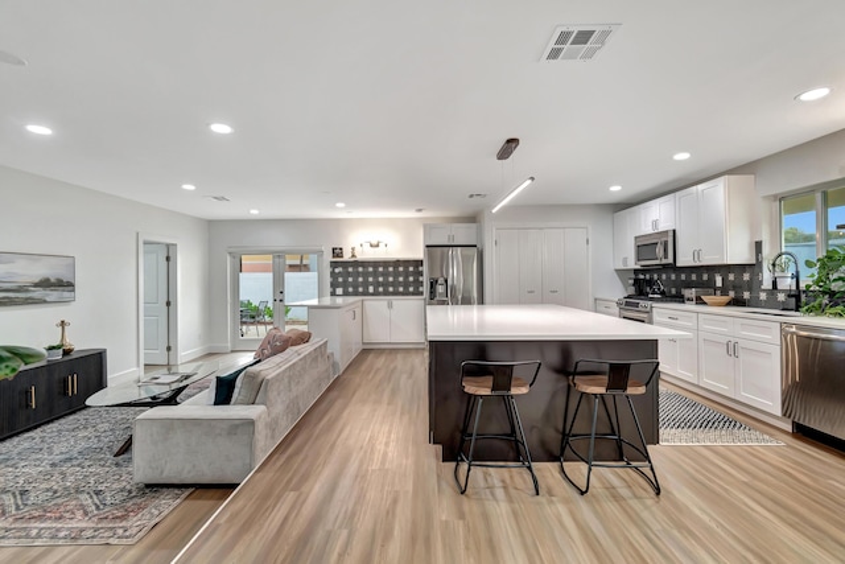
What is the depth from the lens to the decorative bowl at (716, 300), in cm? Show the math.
Edges: (701, 298), (731, 299)
True size across the line of sight ≈ 31.7 cm
Size in the image = √((731 - 701)² + (299 - 298)²) = 30 px
Focal length ≈ 390 px
Depth = focal length × true size / size in the image = 390 × 31.7 / 30 = 412.1 cm
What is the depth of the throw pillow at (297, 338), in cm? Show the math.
Edges: (286, 333), (312, 333)
True size across the line of sight ≈ 26.2 cm
Size in the image = 312 - 286 = 26 px
Depth = focal length × true size / size in the image = 390 × 26.2 / 26 = 393.0 cm
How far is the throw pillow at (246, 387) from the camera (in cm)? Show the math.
Edges: (255, 365), (243, 404)
True size across the line of sight ≈ 27.8 cm
Size in the image = √((255 - 243)² + (404 - 365)²) = 41 px
Depth = focal length × true size / size in the image = 390 × 27.8 / 41 = 264.4 cm
